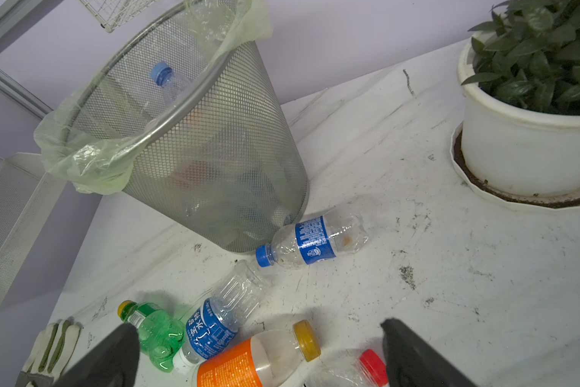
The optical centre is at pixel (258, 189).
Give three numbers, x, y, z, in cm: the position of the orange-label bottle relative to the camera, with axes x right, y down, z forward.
(-3.2, 21.2, 30.0)
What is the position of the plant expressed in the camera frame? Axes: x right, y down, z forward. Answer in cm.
(25.3, -9.7, 21.9)
